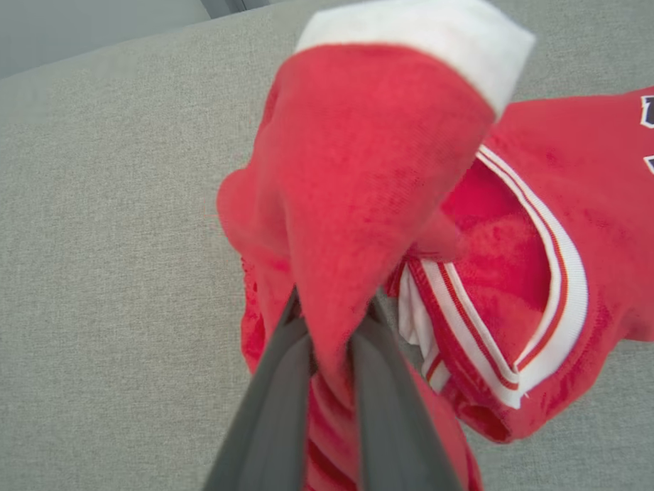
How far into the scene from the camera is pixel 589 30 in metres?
0.256

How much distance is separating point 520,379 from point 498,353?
16mm

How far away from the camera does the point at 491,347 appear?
0.163 m

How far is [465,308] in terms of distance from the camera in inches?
6.81

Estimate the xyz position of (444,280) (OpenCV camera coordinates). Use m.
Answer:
(0.060, 0.018, 0.182)

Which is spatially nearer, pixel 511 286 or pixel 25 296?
pixel 511 286

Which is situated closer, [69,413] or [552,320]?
[552,320]

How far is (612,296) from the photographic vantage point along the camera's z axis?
173 millimetres

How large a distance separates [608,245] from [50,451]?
1.278 ft

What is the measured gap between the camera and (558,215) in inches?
7.42

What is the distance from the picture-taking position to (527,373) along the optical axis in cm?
16.5

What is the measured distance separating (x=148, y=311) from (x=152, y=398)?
2.38 inches

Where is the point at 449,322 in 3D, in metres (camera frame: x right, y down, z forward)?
(0.061, 0.039, 0.176)

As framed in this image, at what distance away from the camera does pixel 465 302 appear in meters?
0.174

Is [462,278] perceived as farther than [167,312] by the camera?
No

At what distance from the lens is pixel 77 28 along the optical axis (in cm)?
55.8

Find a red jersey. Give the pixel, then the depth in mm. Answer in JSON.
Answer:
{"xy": [611, 221], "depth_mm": 185}

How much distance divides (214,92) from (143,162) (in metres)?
0.081
